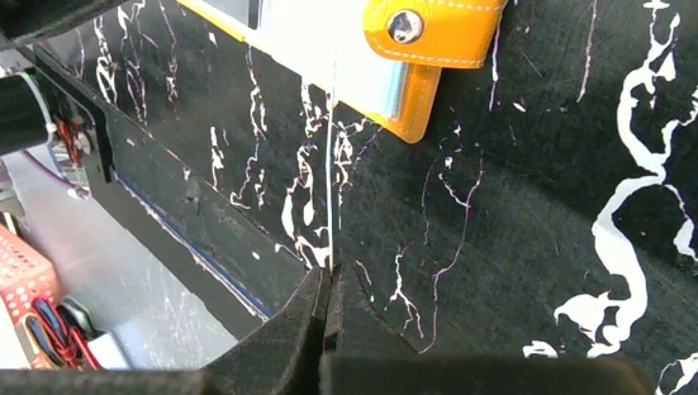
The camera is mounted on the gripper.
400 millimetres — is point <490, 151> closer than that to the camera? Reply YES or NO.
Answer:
YES
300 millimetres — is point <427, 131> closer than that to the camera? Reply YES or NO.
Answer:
YES
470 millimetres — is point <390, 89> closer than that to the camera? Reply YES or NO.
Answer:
YES
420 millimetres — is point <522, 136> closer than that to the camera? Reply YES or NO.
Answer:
YES
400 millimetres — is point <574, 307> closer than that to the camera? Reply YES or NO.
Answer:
YES
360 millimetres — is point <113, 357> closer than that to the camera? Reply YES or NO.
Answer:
NO
